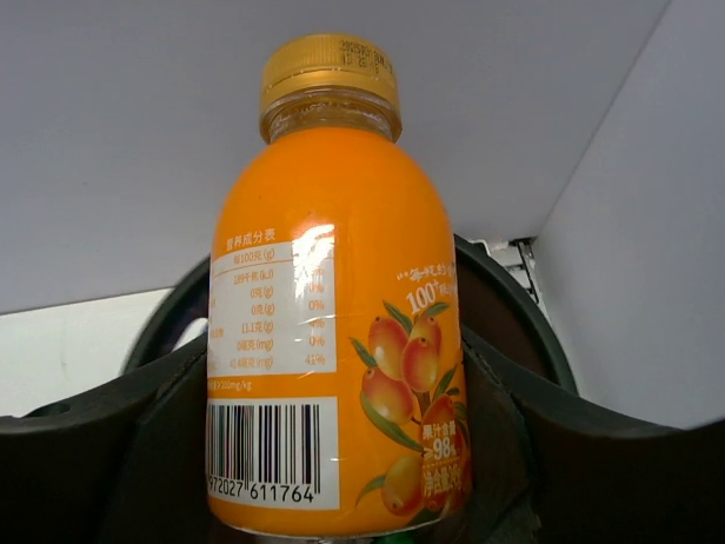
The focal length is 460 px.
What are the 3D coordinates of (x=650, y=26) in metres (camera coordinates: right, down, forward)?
(0.180, -0.154, 0.286)

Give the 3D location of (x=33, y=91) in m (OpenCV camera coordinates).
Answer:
(-0.191, -0.105, 0.266)

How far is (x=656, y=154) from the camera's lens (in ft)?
0.997

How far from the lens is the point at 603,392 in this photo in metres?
0.412

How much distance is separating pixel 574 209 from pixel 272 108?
37.5 cm

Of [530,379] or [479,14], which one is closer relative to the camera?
[530,379]

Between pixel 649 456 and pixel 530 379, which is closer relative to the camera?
pixel 649 456

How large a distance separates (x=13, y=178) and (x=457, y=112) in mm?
317

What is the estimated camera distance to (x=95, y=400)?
0.080 m

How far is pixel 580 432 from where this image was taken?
0.196 feet

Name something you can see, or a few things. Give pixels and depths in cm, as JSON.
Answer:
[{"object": "stubby orange bottle", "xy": [330, 306], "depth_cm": 8.9}]

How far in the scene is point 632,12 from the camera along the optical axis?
0.902ft

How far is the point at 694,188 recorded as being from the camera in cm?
27.5

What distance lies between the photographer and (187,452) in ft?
0.318

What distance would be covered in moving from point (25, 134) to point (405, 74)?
0.245m

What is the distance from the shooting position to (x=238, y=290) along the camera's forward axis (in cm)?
9.6

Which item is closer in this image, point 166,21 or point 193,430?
point 193,430

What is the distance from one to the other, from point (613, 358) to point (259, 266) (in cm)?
38.4
